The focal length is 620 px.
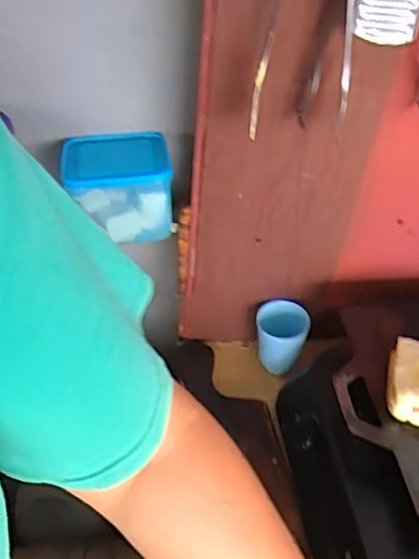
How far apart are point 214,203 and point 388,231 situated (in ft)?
0.793

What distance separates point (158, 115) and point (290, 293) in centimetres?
31.2

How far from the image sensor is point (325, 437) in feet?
2.528

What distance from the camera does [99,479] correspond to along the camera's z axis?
15.12 inches

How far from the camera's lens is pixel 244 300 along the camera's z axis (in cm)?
94.6

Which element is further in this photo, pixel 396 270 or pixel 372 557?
pixel 396 270

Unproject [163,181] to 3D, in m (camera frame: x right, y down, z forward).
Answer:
(-0.055, -0.117, 0.765)

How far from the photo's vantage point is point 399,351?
74.4 cm

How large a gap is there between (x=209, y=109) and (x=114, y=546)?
3.191 feet

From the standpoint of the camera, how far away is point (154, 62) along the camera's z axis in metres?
0.819

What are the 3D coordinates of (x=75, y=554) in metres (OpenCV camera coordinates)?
(-0.271, 0.560, 1.262)

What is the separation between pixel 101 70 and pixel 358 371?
1.716 feet

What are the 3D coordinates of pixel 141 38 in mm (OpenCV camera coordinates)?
(-84, -303, 808)

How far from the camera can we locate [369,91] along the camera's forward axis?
25.11 inches

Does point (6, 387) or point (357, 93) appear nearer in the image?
point (6, 387)

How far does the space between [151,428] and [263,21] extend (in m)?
0.421

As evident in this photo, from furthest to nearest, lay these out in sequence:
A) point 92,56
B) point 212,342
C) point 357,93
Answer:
1. point 212,342
2. point 92,56
3. point 357,93

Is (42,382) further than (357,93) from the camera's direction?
No

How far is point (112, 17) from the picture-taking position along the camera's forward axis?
0.812 meters

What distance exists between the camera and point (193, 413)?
419 mm

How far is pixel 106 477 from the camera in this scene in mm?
384

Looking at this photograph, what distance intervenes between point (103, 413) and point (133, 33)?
599 millimetres

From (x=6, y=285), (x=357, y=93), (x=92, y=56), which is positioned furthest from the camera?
(x=92, y=56)
